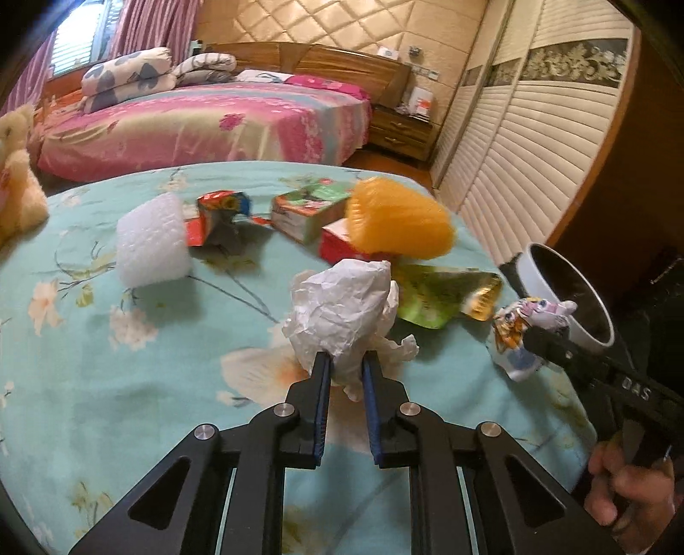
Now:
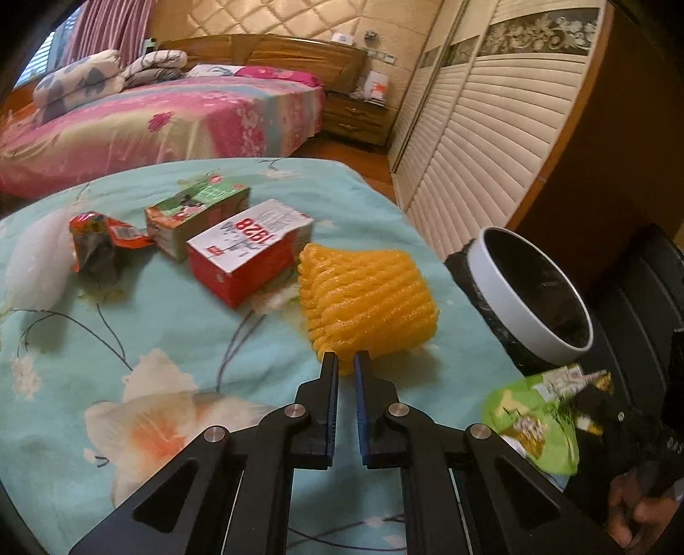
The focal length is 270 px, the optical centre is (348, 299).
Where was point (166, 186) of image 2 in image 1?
[269, 181]
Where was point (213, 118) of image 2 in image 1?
[282, 124]
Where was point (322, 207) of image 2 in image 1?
hidden
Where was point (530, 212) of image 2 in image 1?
[566, 232]
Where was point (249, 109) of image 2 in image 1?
[311, 119]
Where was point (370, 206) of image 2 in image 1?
hidden
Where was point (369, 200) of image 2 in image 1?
hidden
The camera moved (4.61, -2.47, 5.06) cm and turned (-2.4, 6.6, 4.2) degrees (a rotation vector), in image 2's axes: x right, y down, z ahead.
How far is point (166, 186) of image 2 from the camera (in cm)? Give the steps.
Match in image 1: (269, 181)
Lens distortion: too large to triangulate
Depth ≈ 20.1 cm
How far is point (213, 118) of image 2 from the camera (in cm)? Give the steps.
Match in image 1: (282, 124)
Lens distortion: too large to triangulate
Depth ≈ 40.0 cm
